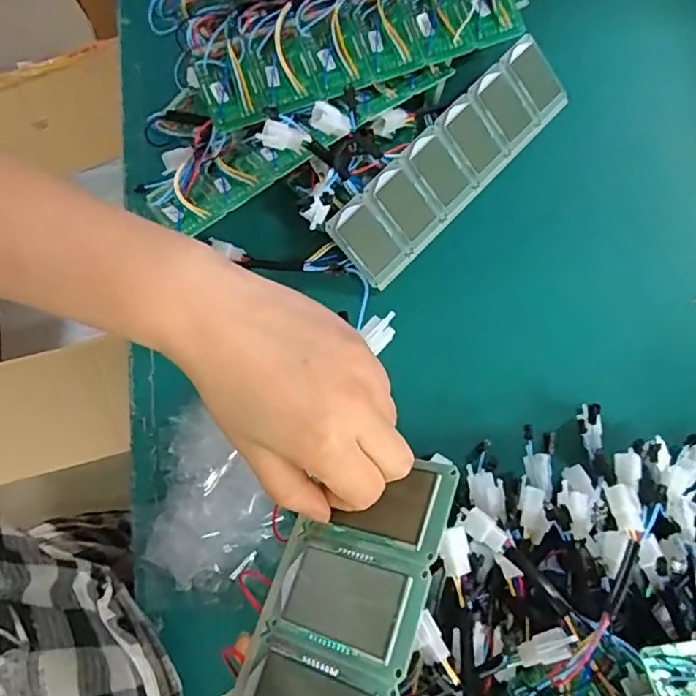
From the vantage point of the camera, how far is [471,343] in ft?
1.73

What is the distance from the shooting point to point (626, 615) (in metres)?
0.42

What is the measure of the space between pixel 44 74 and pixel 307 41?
0.91 m

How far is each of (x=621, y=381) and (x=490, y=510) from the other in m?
0.20

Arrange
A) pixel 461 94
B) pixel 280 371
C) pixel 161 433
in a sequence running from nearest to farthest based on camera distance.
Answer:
pixel 280 371 < pixel 161 433 < pixel 461 94

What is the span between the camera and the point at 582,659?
0.36m

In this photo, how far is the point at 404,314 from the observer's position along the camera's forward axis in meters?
0.53

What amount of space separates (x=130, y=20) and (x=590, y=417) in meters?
0.61

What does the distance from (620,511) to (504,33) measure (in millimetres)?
423

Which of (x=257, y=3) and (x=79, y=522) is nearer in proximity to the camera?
(x=257, y=3)

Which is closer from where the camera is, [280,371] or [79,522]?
[280,371]

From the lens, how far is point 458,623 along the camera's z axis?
391 millimetres

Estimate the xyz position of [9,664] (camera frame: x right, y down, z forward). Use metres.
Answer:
(-0.171, 0.160, 0.292)

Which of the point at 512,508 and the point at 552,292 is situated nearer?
the point at 512,508

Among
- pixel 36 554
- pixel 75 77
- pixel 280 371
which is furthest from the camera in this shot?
pixel 75 77

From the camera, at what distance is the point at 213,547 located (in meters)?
0.47

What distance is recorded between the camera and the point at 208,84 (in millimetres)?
506

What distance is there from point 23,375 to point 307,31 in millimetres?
770

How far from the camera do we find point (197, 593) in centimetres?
47.1

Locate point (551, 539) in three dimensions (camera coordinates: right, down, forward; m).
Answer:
(0.158, 0.149, 0.447)

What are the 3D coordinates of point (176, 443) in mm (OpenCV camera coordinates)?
(-148, 82, 497)

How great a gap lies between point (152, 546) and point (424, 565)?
299 millimetres

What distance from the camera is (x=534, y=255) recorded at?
55.0 cm
